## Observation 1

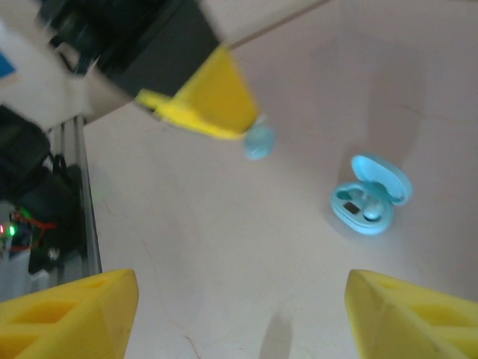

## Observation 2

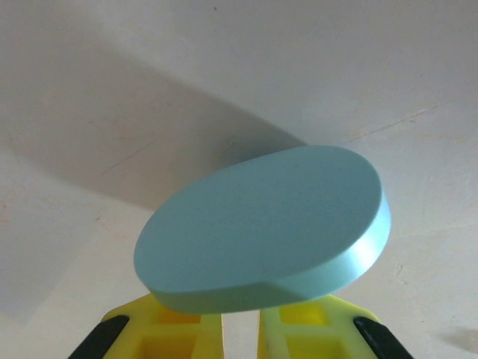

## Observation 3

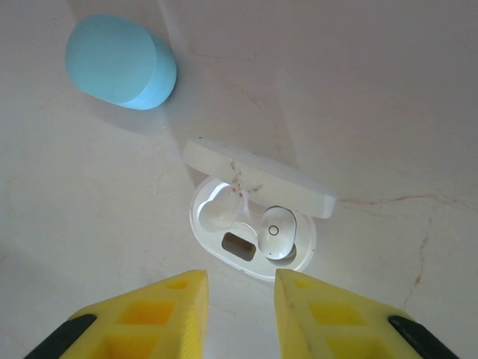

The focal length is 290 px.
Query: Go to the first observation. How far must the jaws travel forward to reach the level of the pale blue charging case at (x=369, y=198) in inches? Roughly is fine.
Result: 6 inches
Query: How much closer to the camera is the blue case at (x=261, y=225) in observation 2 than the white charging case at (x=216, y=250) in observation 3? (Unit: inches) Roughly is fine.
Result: 3 inches
